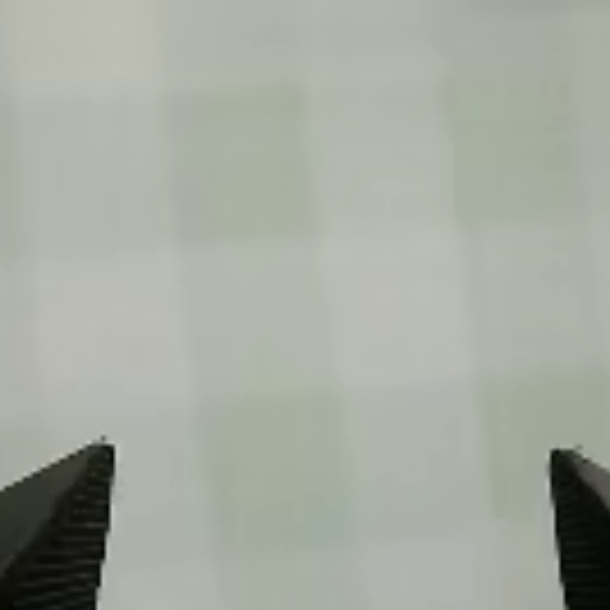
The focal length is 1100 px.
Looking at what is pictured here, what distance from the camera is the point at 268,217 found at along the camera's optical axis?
29.6 cm

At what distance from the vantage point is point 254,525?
291mm

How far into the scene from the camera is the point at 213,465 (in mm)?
291

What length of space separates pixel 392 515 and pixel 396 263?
0.223 ft

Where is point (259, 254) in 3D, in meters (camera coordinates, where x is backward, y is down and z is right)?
(-0.295, -0.013, -0.012)

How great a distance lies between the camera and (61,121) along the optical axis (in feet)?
0.95

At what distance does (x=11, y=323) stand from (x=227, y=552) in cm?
8.2

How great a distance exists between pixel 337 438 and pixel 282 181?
2.77 inches

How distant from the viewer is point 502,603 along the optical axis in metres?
0.30

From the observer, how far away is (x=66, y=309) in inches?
11.37

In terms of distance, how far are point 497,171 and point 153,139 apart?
94mm

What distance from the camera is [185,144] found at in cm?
29.4

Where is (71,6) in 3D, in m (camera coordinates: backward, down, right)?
(-0.291, -0.078, -0.061)

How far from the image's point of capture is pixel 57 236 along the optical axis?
0.949 feet

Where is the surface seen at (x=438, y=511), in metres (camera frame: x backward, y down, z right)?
(-0.296, 0.056, 0.036)

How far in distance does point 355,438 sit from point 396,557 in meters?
0.03

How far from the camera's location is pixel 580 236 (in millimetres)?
305
